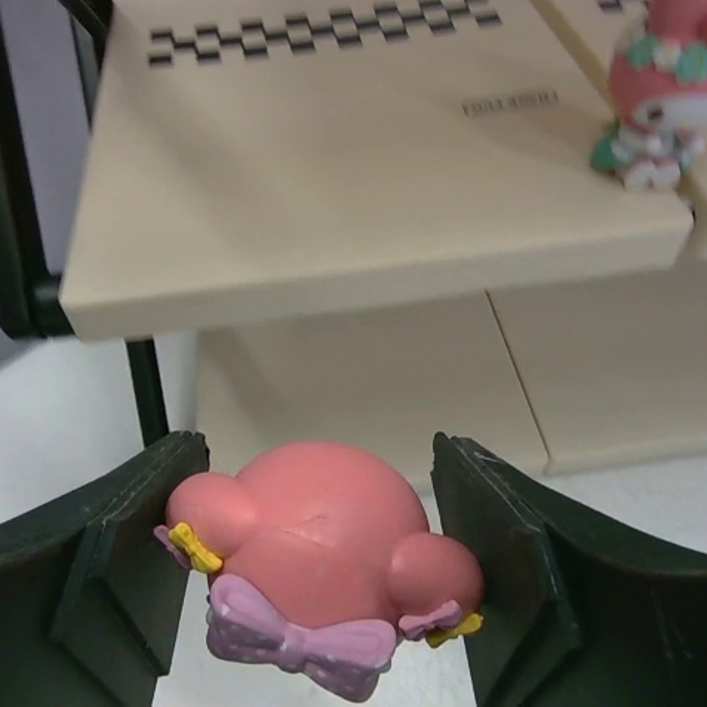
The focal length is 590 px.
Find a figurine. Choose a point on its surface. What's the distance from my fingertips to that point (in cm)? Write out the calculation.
Where the fingertips would meet: pixel (311, 422), depth ≈ 14.9 cm
Figurine: pixel (317, 552), depth ≈ 9.5 cm
Forward = object depth − fingertip depth = 9.5 − 14.9 = -5.4 cm
Right of the fingertips ≈ 0.2 cm
Down from the fingertips ≈ 1.5 cm
Straight-line distance = √(forward² + right² + down²) = √((-5.4)² + 0.2² + 1.5²) = 5.6 cm
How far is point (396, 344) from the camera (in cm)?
42.8
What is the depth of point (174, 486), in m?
0.117
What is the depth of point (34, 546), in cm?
7.2
